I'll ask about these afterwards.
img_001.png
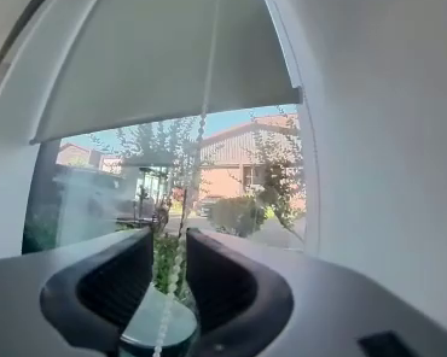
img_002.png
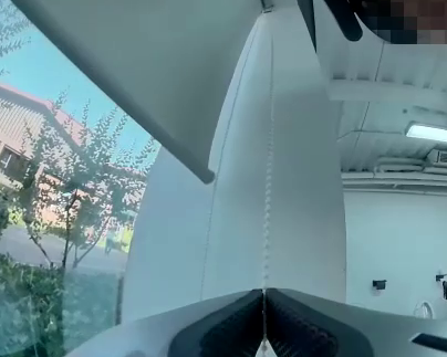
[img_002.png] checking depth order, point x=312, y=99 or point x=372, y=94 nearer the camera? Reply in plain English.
Point x=312, y=99 is closer to the camera.
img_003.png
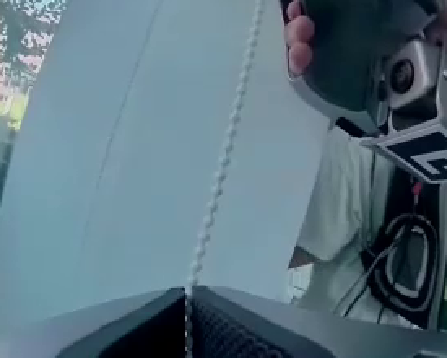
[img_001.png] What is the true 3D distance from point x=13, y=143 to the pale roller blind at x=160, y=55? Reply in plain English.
approx 0.552 m
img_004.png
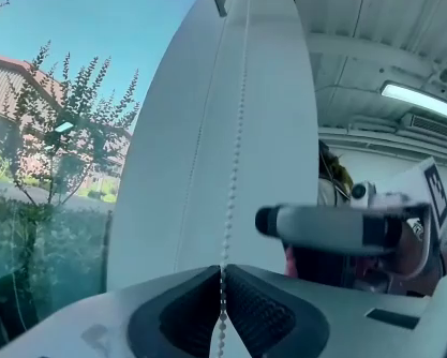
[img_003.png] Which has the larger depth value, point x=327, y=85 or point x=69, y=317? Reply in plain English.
The more distant is point x=327, y=85.
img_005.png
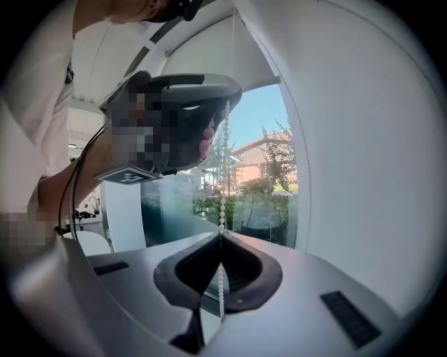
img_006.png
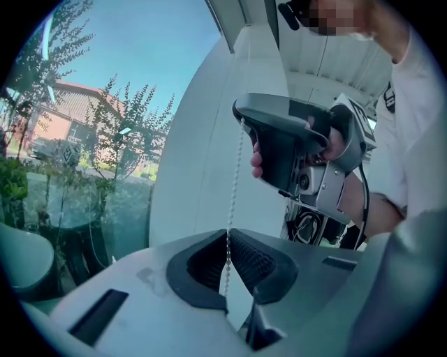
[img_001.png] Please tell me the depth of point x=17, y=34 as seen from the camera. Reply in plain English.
Somewhere near 0.627 m.
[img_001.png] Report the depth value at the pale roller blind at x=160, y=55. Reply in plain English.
0.292 m from the camera.
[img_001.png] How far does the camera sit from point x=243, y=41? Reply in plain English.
Somewhere near 0.253 m.
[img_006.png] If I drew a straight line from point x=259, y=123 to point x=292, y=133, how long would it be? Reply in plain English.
Just about 0.035 m.
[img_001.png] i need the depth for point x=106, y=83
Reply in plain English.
About 0.323 m from the camera.
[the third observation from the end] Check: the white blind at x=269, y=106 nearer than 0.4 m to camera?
Yes
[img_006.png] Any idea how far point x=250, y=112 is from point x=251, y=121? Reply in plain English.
They're about 0.011 m apart.
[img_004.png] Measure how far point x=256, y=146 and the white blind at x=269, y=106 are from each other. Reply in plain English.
That's roughly 0.076 m.
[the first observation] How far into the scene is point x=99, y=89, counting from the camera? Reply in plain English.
Maybe 0.327 m.
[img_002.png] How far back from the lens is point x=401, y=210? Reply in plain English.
Estimated at 1.626 m.
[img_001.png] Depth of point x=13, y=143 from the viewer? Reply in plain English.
The depth is 0.329 m.
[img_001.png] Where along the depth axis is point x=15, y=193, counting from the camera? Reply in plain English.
0.349 m, roughly.
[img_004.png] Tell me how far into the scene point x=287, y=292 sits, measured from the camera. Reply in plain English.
Depth: 0.062 m.
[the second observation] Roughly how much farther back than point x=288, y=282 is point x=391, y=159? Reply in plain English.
That's about 1.492 m.
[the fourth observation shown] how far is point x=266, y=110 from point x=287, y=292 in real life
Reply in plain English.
approx 0.261 m
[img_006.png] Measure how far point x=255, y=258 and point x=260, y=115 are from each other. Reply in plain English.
It's about 0.122 m.
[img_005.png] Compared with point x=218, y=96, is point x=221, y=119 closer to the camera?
No
